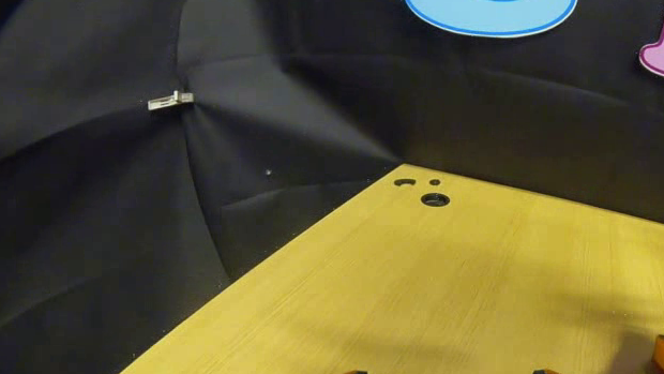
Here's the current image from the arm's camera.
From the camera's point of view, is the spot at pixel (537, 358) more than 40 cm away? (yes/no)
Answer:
no
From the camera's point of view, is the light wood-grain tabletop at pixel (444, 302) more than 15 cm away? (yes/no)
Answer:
yes
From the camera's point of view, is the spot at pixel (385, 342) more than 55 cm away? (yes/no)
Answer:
no
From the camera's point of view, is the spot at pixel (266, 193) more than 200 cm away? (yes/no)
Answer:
no
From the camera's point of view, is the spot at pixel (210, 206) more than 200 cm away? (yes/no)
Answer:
no
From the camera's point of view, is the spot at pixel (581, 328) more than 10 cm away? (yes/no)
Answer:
yes
